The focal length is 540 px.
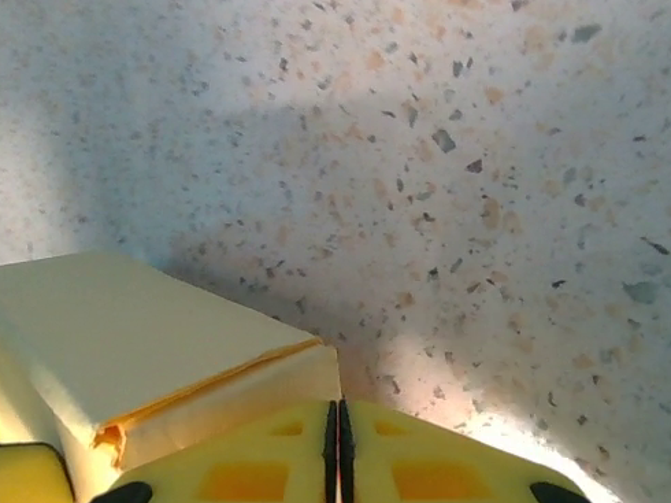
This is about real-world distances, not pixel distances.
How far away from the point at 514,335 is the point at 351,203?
1.65 inches

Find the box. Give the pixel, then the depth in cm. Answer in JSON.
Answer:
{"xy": [123, 332], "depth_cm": 10.5}

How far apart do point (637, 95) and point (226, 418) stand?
0.08m

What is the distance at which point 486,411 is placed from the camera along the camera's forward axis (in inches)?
3.97

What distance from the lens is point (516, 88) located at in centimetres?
8.6

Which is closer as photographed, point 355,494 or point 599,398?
point 355,494

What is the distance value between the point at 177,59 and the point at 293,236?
6.3 centimetres

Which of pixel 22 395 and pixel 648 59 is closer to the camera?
pixel 648 59

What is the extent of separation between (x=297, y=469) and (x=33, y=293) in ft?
0.30

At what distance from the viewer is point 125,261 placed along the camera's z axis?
16.0 centimetres

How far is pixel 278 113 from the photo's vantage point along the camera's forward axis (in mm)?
123

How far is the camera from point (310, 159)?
0.12 metres

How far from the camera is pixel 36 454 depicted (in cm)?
9.3

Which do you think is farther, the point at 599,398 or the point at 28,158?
the point at 28,158

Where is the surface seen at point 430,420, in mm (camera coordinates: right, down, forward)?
(19, 34, 110)

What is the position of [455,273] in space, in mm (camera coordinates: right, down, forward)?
(22, 4, 100)

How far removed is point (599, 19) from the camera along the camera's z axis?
7.6 centimetres

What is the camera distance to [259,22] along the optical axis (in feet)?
0.40
